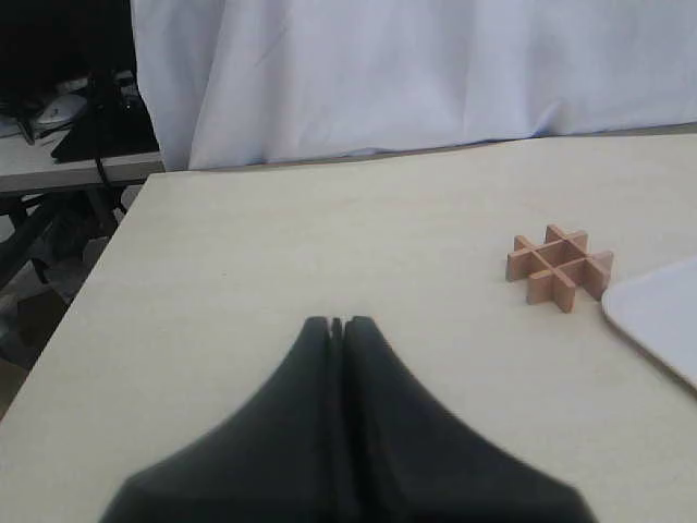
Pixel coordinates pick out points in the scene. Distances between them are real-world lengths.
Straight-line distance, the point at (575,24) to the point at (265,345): 49.5 cm.
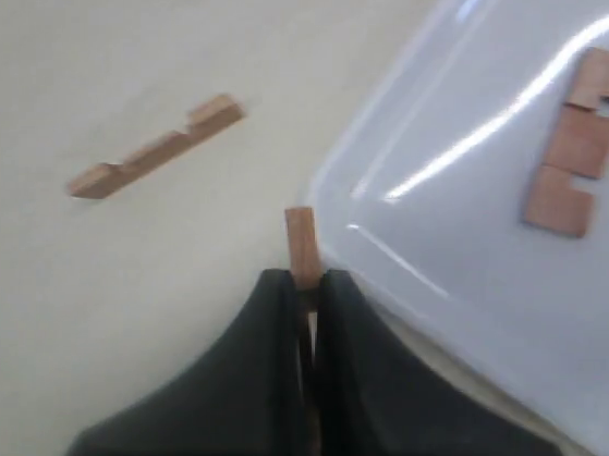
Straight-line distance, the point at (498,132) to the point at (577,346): 9.1 cm.
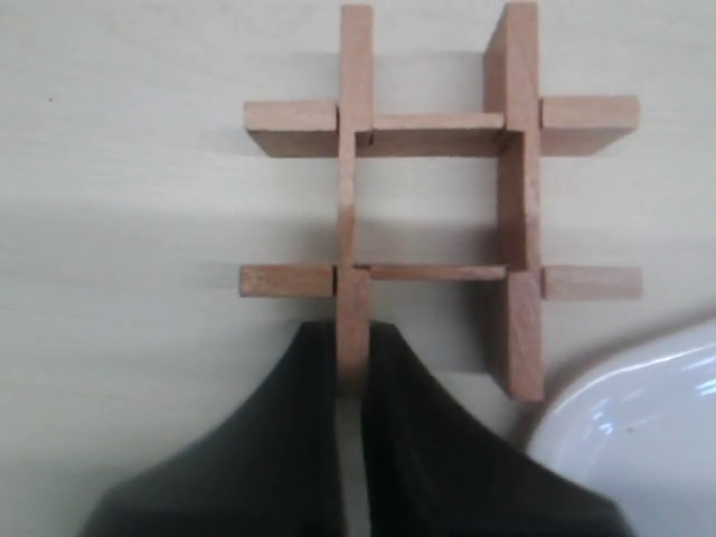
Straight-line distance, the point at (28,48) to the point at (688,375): 16.8 cm.
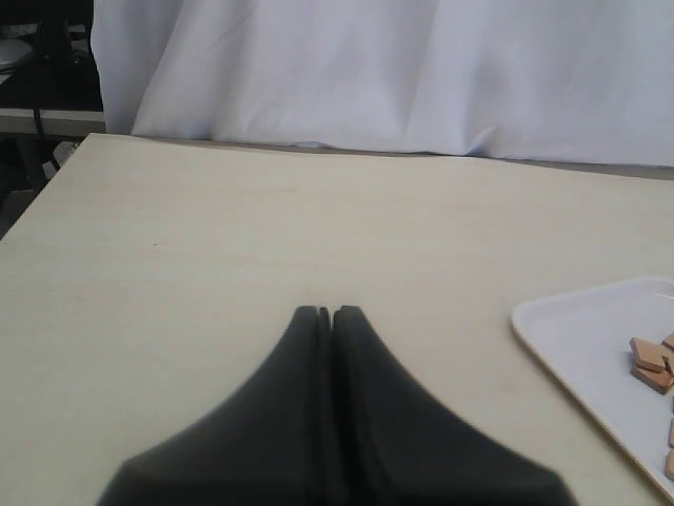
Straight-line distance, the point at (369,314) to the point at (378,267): 6.7 cm.
